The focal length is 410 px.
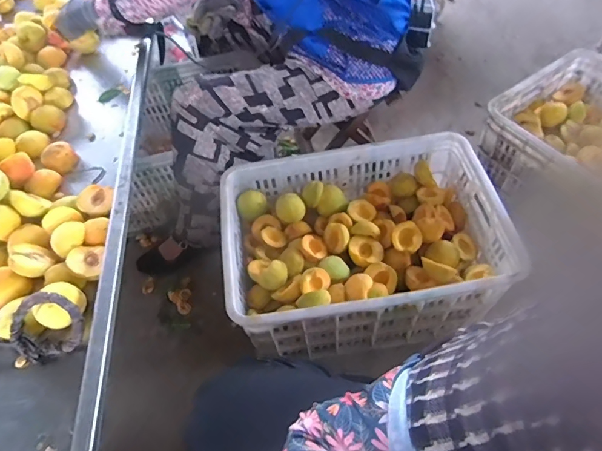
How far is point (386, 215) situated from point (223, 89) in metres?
0.43

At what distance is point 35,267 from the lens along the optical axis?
23.23 inches

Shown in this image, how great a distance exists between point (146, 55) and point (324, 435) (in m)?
0.83

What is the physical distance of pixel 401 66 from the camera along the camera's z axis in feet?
2.87

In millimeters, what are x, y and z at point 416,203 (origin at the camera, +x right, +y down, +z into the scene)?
(262, -49, 922)

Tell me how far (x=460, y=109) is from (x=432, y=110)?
11.7 centimetres

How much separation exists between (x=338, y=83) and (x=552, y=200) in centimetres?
56.5

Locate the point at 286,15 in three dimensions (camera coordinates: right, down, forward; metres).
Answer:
(-0.030, -0.425, 0.820)

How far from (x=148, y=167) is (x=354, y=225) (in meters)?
0.49

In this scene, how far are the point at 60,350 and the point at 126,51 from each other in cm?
69.5

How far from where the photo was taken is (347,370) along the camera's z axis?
938 millimetres

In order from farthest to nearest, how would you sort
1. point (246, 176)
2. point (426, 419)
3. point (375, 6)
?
point (246, 176), point (375, 6), point (426, 419)

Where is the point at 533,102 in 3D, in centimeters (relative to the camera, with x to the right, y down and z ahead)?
(59.5, -31.4, 104.1)

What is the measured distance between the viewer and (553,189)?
92.1 centimetres

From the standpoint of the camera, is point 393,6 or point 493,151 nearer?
point 393,6

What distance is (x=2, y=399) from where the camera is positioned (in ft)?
1.70

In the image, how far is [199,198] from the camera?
92.5 cm

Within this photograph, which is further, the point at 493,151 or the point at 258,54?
the point at 258,54

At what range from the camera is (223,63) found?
1.15 meters

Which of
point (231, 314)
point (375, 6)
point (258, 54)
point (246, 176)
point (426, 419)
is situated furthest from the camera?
point (258, 54)

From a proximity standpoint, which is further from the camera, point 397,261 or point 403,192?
point 403,192

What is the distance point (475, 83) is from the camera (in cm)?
140.7

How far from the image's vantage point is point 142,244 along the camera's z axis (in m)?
1.12
